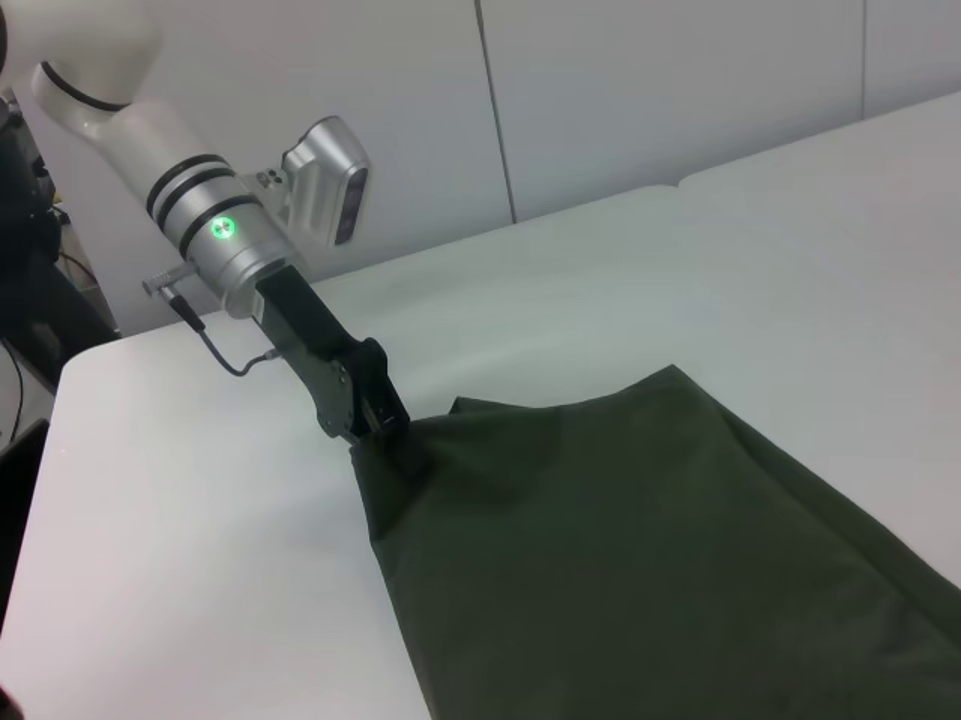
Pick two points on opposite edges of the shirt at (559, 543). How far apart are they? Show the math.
Physical span: about 28.1 cm
Edges: (371, 543), (903, 543)
Apparent span = 903 - 371 = 532 px
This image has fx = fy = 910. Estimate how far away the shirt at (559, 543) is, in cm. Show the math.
Distance = focal length * physical span / apparent span = 910 * 28.1 / 532 = 48.1 cm
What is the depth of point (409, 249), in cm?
92.5
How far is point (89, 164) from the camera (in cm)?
81.9
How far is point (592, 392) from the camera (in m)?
0.619
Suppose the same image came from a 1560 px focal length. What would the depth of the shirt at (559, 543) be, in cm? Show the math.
Distance = focal length * physical span / apparent span = 1560 * 28.1 / 532 = 82.4 cm
